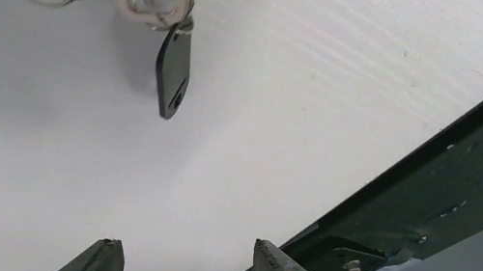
Q: In which direction and by how much should the end effector translate sideways to align with the black rail at (452, 182)?
A: 16.8 centimeters to the right
Q: Tell me the distance from the viewpoint to the black-headed key at (172, 67).
A: 14.6 centimeters
Q: What distance separates the black rail at (452, 182) from the camera?
A: 26.6 centimeters
Q: How far left/right must the TCP travel to sit in line with the black-headed key at (172, 67)?
A: 0.5 centimeters to the left
